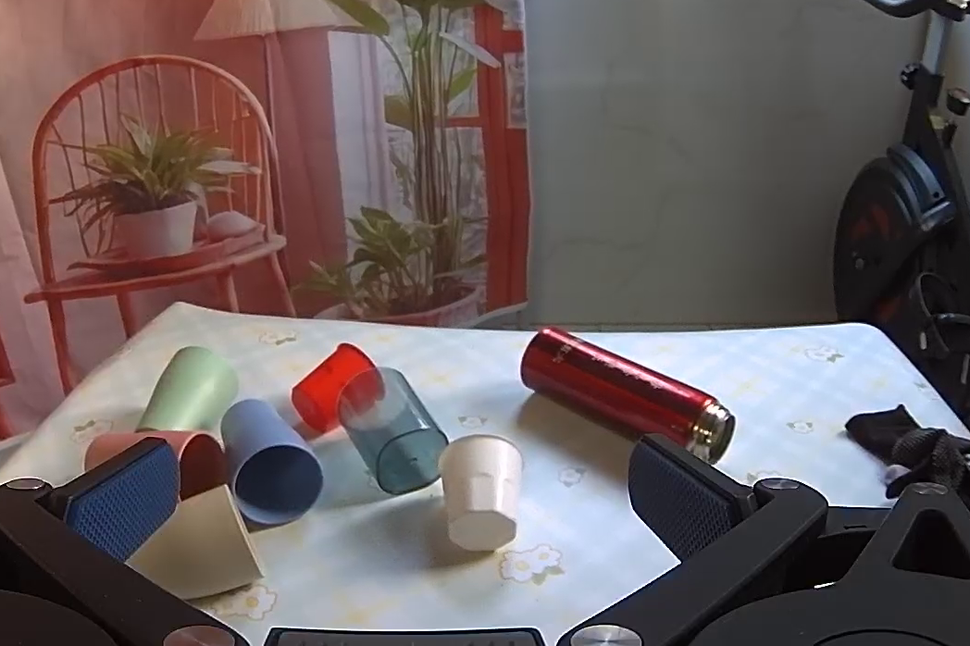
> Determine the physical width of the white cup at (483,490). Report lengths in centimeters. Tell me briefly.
The white cup at (483,490) measures 5.3 cm across.
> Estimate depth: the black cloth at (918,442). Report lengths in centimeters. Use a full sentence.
From the lens, the black cloth at (918,442) is about 44.6 cm away.
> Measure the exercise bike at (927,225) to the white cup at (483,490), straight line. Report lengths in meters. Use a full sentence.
The real-world distance between the exercise bike at (927,225) and the white cup at (483,490) is approximately 1.063 m.
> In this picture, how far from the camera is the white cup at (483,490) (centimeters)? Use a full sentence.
From the lens, the white cup at (483,490) is about 45.3 cm away.
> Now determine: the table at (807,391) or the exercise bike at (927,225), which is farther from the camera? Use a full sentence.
Of the two, the table at (807,391) and the exercise bike at (927,225), the farther is the exercise bike.
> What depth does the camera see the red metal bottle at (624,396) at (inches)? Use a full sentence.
The estimated depth of the red metal bottle at (624,396) from the camera is 21.6 in.
